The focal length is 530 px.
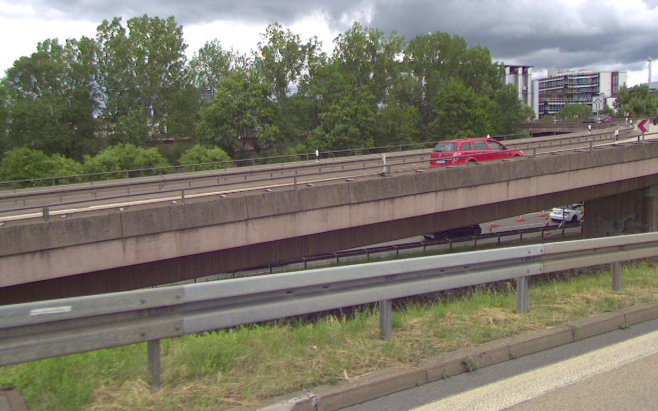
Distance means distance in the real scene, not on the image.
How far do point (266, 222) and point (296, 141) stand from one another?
180 ft

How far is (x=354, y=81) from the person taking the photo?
78608 mm

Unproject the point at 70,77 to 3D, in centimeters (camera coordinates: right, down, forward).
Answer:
(-3054, -1450, 5953)

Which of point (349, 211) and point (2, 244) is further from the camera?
point (349, 211)

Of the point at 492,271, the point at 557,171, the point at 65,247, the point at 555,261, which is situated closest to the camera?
the point at 492,271

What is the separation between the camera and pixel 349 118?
221ft

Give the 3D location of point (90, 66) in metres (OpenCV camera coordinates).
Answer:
(-28.87, -16.07, 60.96)

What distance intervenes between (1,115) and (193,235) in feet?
193

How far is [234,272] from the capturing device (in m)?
26.5

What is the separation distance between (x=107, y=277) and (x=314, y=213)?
6.60m

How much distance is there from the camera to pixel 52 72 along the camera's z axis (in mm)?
57015

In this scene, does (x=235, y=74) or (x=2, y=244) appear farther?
(x=235, y=74)

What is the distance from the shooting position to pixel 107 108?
64487 mm

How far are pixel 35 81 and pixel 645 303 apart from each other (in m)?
65.1

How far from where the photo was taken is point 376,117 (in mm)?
73445

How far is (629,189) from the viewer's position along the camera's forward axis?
102 ft

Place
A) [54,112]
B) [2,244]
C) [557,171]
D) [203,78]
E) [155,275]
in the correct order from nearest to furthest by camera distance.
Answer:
[2,244], [155,275], [557,171], [54,112], [203,78]

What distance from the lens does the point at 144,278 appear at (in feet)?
52.0

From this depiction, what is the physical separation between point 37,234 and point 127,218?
185 cm

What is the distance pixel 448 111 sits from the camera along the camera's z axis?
230 ft

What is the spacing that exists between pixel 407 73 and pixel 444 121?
11.3 metres

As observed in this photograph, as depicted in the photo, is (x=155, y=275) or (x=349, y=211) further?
(x=155, y=275)

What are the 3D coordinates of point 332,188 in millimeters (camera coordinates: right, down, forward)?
(78, -448, 14155)
